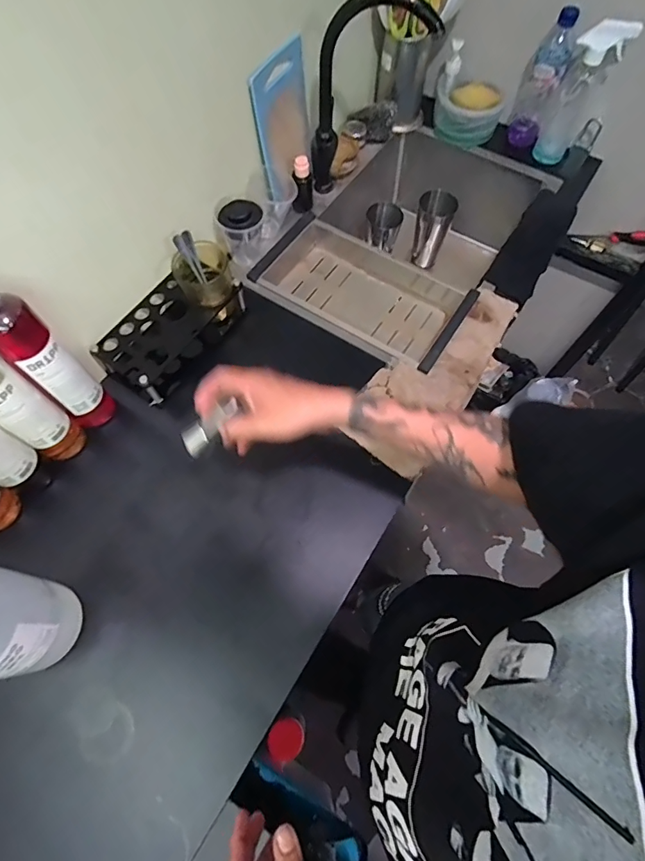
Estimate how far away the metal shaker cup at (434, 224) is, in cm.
104.4
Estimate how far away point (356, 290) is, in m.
0.801
